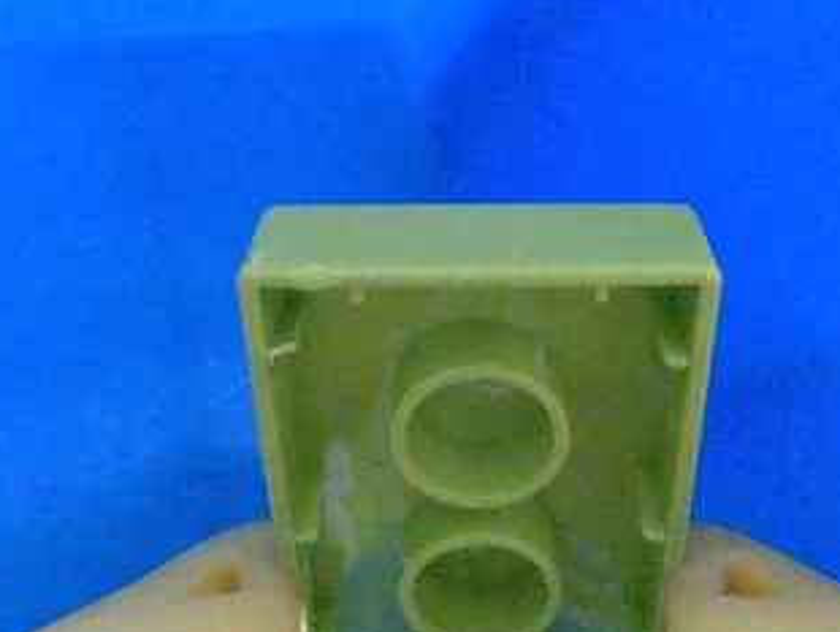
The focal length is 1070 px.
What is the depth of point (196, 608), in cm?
7.6
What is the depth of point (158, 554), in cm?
13.8
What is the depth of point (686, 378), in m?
0.07
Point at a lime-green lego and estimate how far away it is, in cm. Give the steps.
Location: (480, 375)
Endpoints: (277, 524), (686, 524)
Span in pixels = 686 − 277 = 409 px
Physical span ≈ 3.0 cm
Depth = focal length × physical span ÷ span in pixels = 1070 × 3.0 ÷ 409 = 7.8 cm
